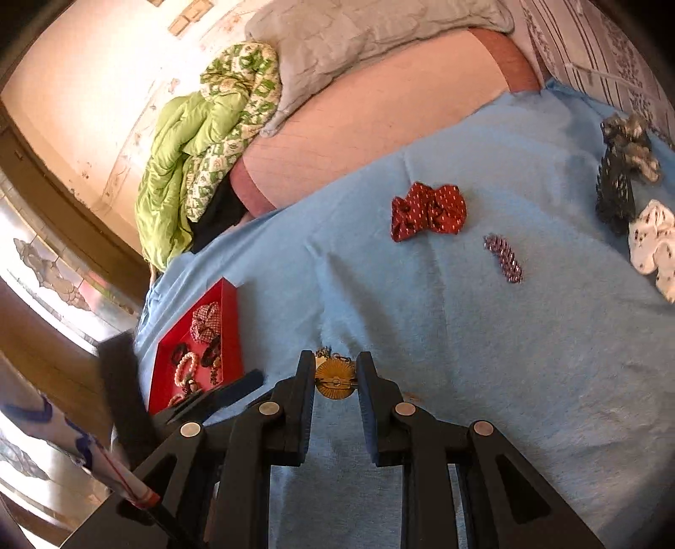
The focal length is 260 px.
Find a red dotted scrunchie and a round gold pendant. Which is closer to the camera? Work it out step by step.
Red dotted scrunchie: at (428, 211), depth ≈ 24.7 cm
Round gold pendant: at (336, 382), depth ≈ 11.5 cm
Comparison: 11.5 < 24.7
Closer to the camera: round gold pendant
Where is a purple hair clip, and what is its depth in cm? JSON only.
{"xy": [504, 258], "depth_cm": 19.0}
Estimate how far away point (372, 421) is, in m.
0.08
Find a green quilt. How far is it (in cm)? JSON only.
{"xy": [182, 169], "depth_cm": 64.5}
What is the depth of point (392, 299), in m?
0.25
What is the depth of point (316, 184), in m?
0.55
